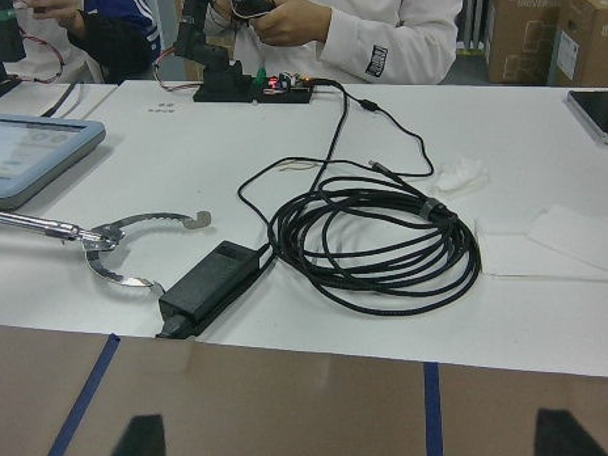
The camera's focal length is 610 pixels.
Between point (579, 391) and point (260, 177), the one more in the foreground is point (579, 391).
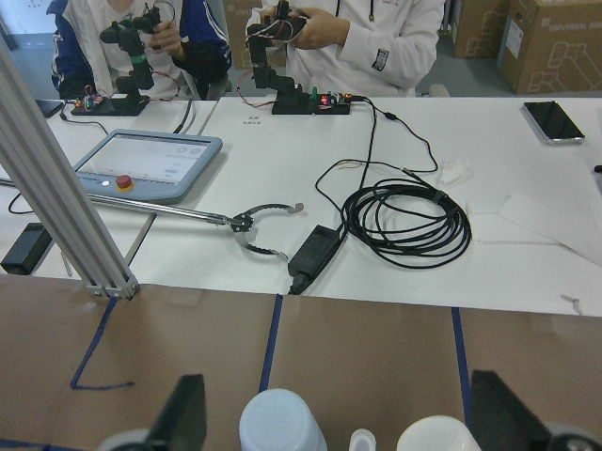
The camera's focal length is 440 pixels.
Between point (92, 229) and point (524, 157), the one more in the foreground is point (92, 229).
